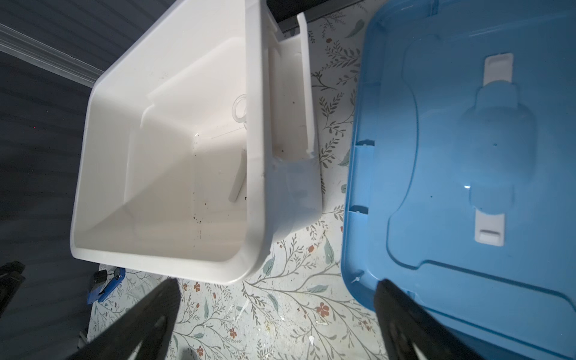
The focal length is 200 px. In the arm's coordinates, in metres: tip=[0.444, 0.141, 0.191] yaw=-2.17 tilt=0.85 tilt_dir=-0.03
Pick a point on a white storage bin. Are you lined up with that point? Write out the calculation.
White storage bin: pixel (157, 219)
Going straight down, the gripper lands at: (352, 249)
Offset right in the image: about -0.311 m
Offset up in the image: about 0.037 m
Image right, in the arm's axes = (cos(yaw), sin(yaw)) = (cos(-2.17), sin(-2.17)) = (-0.564, -0.826)
Image up, in the arm's axes = (-sin(yaw), cos(yaw)) = (0.826, -0.564)
Move = offset right * image right + offset up * image up = -0.311 * (-0.564, -0.826) + 0.037 * (0.826, -0.564) = (0.206, 0.236) m
Target = tip + move = (0.444, 0.141) + (0.206, 0.236) = (0.650, 0.377) m
Length of the move = sqrt(0.206^2 + 0.236^2) = 0.313 m
Lined up (within 0.02 m)? 0.313 >= 0.02, so no
